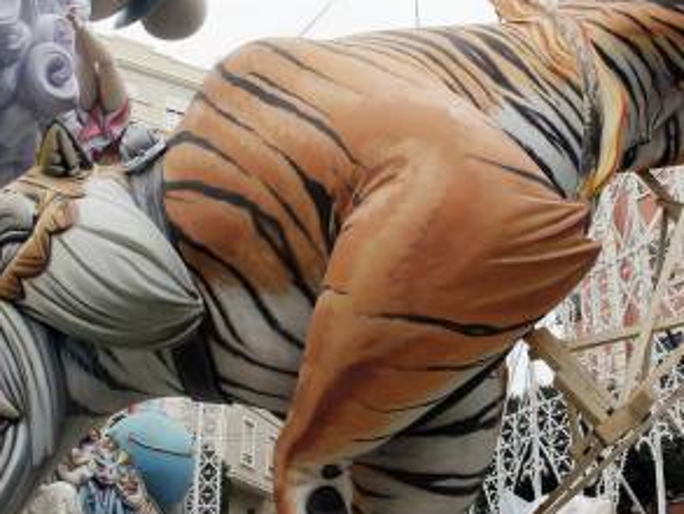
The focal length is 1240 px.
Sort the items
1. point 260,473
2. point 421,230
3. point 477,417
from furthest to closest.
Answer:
point 260,473
point 477,417
point 421,230

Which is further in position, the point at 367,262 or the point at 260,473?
the point at 260,473

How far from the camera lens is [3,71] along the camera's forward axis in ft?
15.9

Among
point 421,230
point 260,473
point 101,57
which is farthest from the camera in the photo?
point 260,473

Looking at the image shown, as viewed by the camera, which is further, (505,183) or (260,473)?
(260,473)

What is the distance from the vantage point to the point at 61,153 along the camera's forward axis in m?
3.34

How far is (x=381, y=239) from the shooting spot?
276cm

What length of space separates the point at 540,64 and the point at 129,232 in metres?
1.27

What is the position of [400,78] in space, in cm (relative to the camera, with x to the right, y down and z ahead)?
(15, -45, 312)

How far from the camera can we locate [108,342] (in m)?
3.04

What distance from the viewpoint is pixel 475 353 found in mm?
2860

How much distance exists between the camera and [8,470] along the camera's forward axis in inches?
117

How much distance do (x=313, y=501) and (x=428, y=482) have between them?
1.90 ft

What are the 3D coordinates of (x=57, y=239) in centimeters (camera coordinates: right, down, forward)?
(-68, -4, 306)

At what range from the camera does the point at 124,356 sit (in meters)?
3.15

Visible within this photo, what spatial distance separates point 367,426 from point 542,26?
1.48 m

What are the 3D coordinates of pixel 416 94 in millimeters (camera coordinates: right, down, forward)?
(184, -394, 3016)

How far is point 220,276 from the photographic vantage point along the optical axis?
3099 millimetres

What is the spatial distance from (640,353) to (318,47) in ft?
4.13

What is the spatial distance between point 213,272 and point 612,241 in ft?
41.1

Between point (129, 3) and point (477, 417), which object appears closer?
point (477, 417)

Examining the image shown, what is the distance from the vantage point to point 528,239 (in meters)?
2.77

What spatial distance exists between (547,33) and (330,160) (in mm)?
1025
